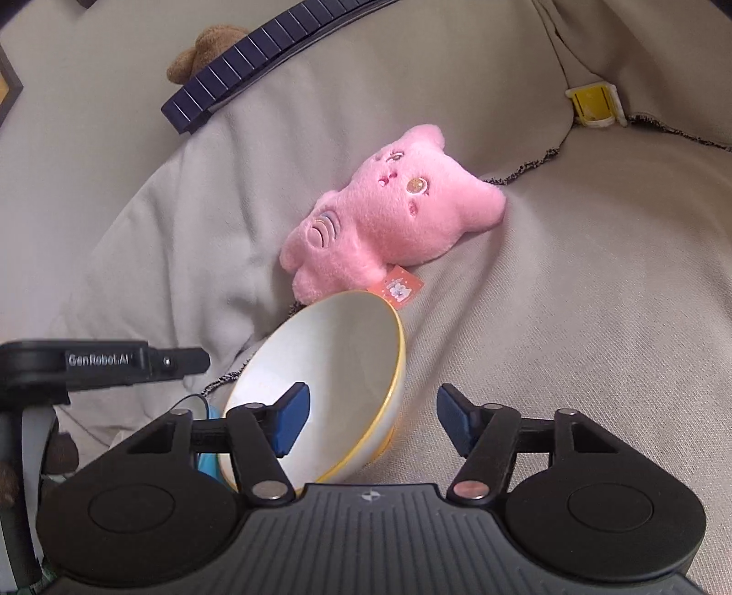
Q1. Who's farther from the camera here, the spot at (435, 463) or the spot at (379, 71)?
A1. spot at (379, 71)

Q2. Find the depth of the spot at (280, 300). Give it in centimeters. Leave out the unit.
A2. 42.0

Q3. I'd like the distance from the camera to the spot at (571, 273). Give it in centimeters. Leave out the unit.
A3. 20.6

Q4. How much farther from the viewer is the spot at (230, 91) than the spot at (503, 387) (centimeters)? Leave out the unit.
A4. 14.0

